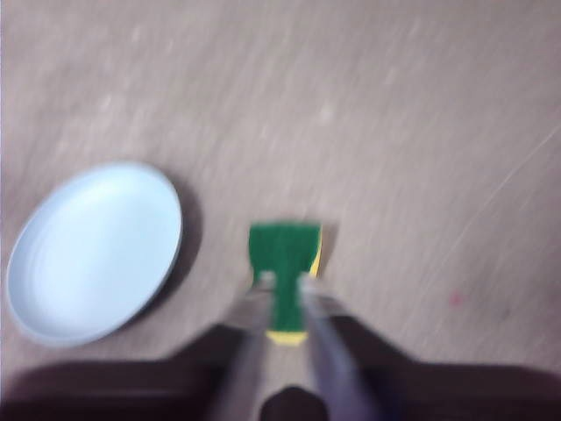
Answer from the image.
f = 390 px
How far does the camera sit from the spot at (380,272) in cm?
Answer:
~35.3 cm.
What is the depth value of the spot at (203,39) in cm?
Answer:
~57.2 cm.
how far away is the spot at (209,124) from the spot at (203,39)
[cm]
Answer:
~16.3 cm.
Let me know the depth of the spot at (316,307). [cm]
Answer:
~10.5 cm.
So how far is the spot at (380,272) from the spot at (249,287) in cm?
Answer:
~12.4 cm.
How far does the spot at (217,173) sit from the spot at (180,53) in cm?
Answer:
~23.0 cm.
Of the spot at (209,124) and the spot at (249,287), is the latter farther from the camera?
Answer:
No.
